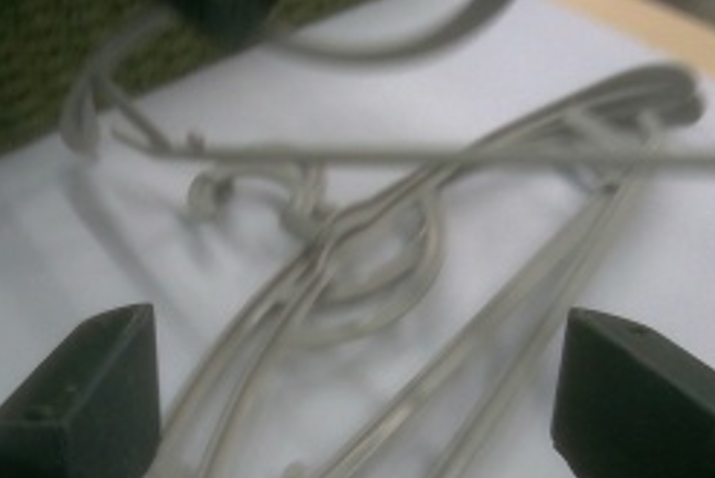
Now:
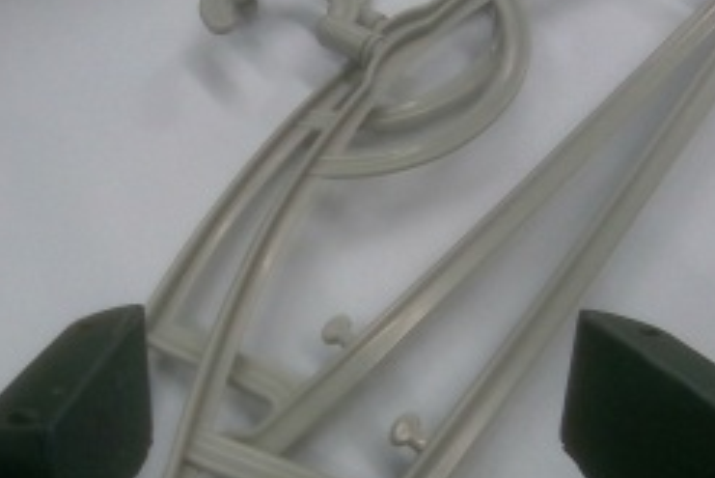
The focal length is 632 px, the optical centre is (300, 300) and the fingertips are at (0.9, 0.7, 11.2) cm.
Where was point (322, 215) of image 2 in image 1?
[284, 378]
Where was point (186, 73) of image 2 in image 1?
[173, 246]
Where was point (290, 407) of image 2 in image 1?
out of view
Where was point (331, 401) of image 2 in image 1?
out of view
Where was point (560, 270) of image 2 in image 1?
[475, 412]
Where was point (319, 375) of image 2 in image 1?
out of view
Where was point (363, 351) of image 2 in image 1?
out of view
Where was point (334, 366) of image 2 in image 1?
out of view
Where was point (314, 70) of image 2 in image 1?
[279, 249]
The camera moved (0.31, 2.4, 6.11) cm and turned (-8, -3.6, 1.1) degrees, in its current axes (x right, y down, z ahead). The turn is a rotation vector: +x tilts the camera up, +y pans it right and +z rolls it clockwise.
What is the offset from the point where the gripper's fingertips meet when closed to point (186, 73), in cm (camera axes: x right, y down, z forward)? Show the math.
Same point in image 1: (173, 246)
Lens distortion: small
With the camera's turn undone = (173, 246) rotated by (8, 3.6, -1.1) degrees = (210, 159)
Disparity in y = 159 − 73 = 86 px
Pixels from centre = 159 − 300 = -141 px
Depth = (focal length × move down − pixels from centre × move ahead) / disparity = (632 × 2.4 − (-141) × 6.11) / 86 = (1516.8 − (-861.51)) / 86 = 2378.31 / 86 = 27.7 cm
Right of the camera = (x − centre x) × depth / focal length = (186 − 300) × 27.7 / 632 = -5.0 cm
Down from the camera = (y − centre y) × depth / focal length = (73 − 300) × 27.7 / 632 = -9.9 cm
From the fingertips = (right, down, depth) − fingertips = (-5.0, -9.9, 27.7) − (0.9, 0.7, 11.2) = (-5.9, -10.6, 16.5) cm
If I closed now, would that point be between the fingertips? no
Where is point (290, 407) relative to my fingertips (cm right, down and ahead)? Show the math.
Same point in image 1: out of view, so can't triangulate
Depth ≈ 18.9 cm
Right of the camera = (x − centre x) × depth / focal length = (290 − 300) × 18.9 / 632 = -0.3 cm
Down from the camera = (y − centre y) × depth / focal length = (407 − 300) × 18.9 / 632 = 3.2 cm
From the fingertips = (right, down, depth) − fingertips = (-0.3, 3.2, 18.9) − (0.9, 0.7, 11.2) = (-1.2, 2.5, 7.7) cm
If I closed now, would that point be between the fingertips? no
